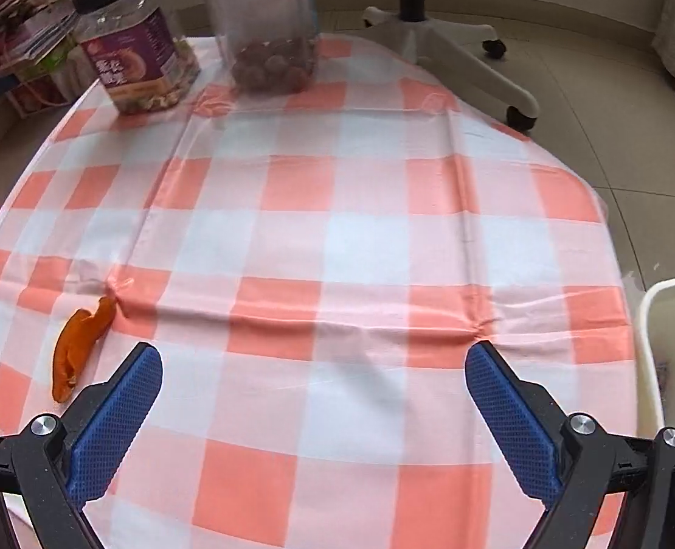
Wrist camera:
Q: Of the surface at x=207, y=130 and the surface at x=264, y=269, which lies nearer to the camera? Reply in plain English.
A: Between the surface at x=264, y=269 and the surface at x=207, y=130, the nearer to the camera turns out to be the surface at x=264, y=269.
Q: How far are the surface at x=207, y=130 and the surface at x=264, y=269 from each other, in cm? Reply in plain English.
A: Measured point to point, the surface at x=207, y=130 and the surface at x=264, y=269 are 17.1 cm apart.
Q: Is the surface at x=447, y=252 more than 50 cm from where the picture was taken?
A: No.
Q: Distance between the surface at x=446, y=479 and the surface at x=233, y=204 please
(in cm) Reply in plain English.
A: Taking depth into account, the surface at x=446, y=479 and the surface at x=233, y=204 are 24.3 cm apart.
